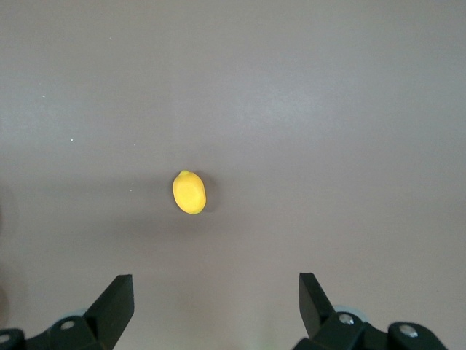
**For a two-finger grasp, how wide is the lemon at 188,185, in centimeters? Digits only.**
6.3

